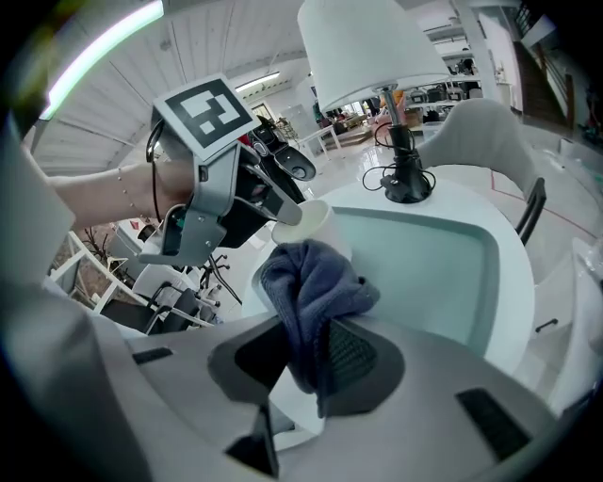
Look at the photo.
How much distance separates the camera from the point at <231, 297>? Answer in a sentence.
The distance between the lens and the point at <231, 297> is 59.4 inches.
Compare the point at <181, 260> with the point at <312, 191>: which one is closer to the camera? Answer in a sentence.
Between the point at <181, 260> and the point at <312, 191>, the one closer to the camera is the point at <181, 260>.
Which of these is closer to the viewer: the point at <184, 227> or the point at <405, 251>? Answer in a sentence.
Of the point at <184, 227> and the point at <405, 251>, the camera is closer to the point at <184, 227>.
How much distance lies between the point at <312, 191> and the point at <328, 345>, point to point? Answer in a sentence.
The direct distance between the point at <312, 191> and the point at <328, 345> works out to 92.6 inches.
Calculate the distance from the point at <184, 227> to the point at <310, 326>. Answer in a sentence.
The direct distance between the point at <184, 227> and the point at <310, 326> works out to 4.4 inches.
Range to the point at <310, 326>? Answer in a sentence.
The depth of the point at <310, 326> is 3.3 inches.
Need depth of the point at <328, 345> from the camera. Answer in a sentence.
From the viewpoint of this photo, the point at <328, 345> is 3.4 inches away.
For the log: distance between the point at <181, 260> and the point at <405, 251>? Answer in a sentence.
The real-world distance between the point at <181, 260> and the point at <405, 251> is approximately 9.9 inches.
